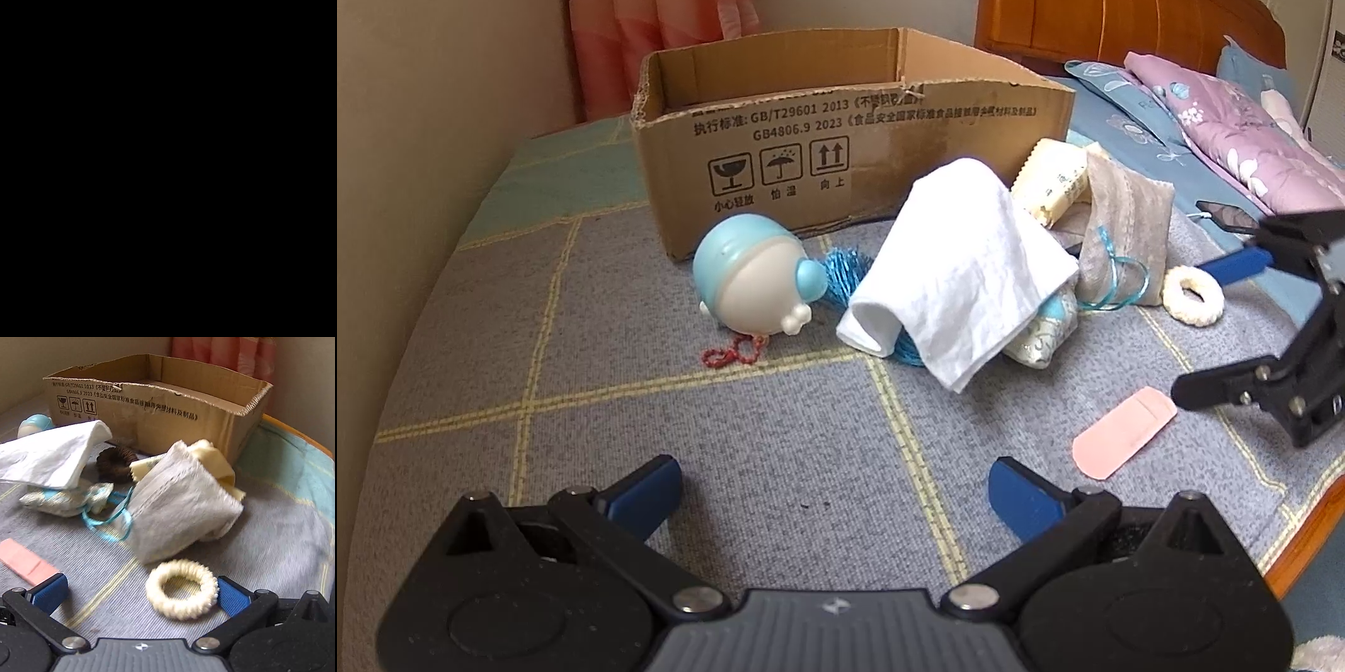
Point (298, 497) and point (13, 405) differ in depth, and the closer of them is point (298, 497).
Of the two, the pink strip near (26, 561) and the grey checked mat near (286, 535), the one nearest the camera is the pink strip.
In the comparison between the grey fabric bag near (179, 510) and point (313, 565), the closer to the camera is the grey fabric bag near (179, 510).
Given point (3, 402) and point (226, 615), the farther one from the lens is point (3, 402).
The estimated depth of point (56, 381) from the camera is 0.23 meters.
